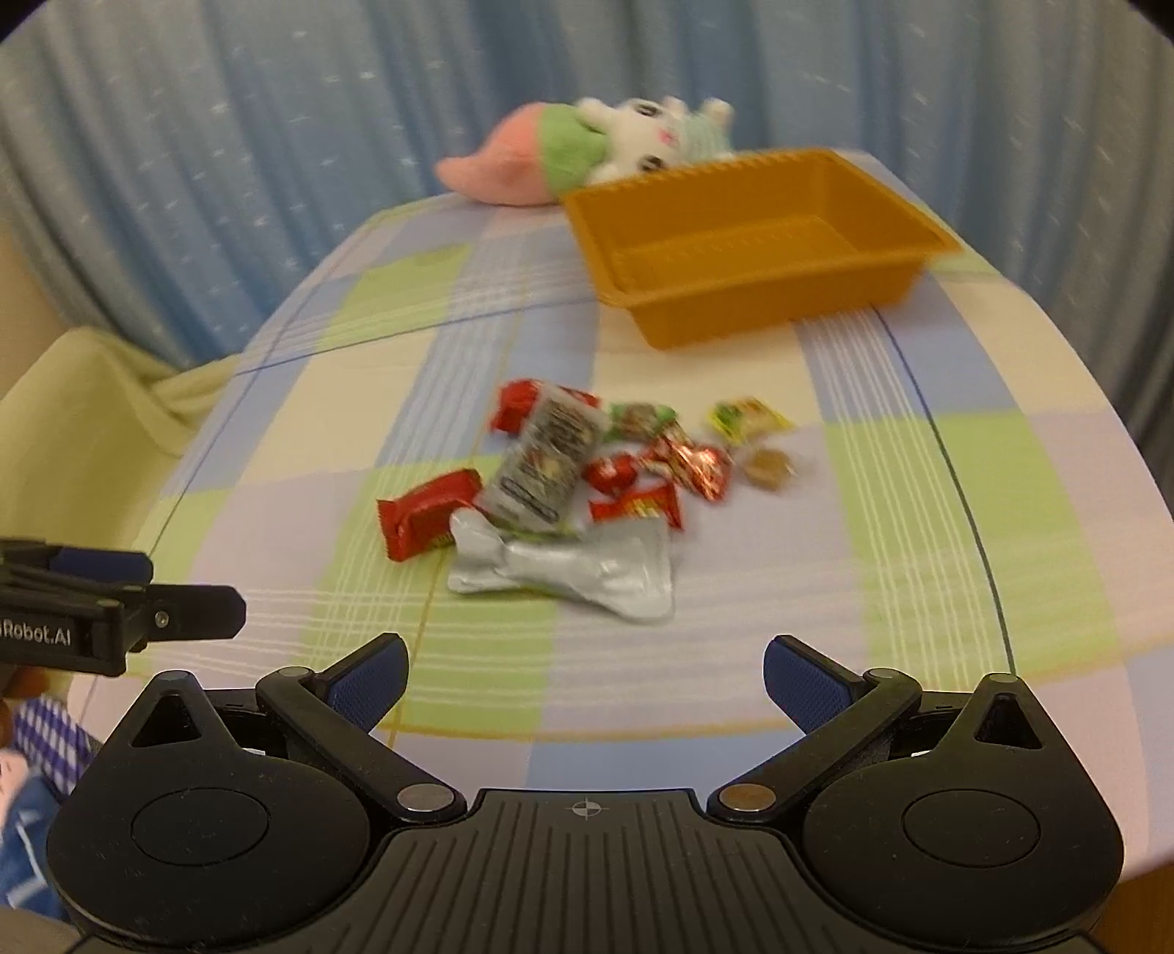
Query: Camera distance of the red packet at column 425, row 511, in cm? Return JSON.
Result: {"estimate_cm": 28.5}
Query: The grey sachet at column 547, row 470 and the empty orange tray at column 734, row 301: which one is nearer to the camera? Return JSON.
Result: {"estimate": "grey sachet"}
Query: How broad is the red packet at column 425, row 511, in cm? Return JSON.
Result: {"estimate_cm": 3.5}
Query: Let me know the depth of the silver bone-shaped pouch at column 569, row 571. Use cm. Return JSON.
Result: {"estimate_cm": 25.8}
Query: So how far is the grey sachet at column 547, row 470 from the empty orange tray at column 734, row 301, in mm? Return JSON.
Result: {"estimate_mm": 172}
